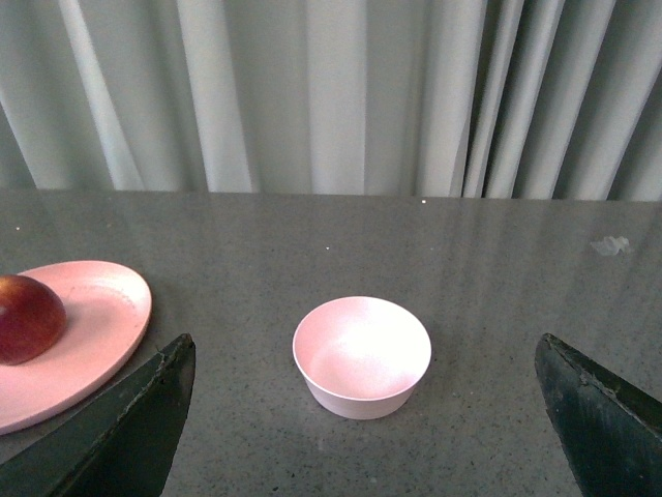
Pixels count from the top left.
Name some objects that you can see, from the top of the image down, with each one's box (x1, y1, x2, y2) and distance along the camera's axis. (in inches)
- gray curtain: [0, 0, 662, 201]; 23.1 in
- pink plate: [0, 261, 151, 435]; 18.5 in
- red apple: [0, 275, 66, 366]; 15.4 in
- pink bowl: [293, 296, 431, 419]; 16.2 in

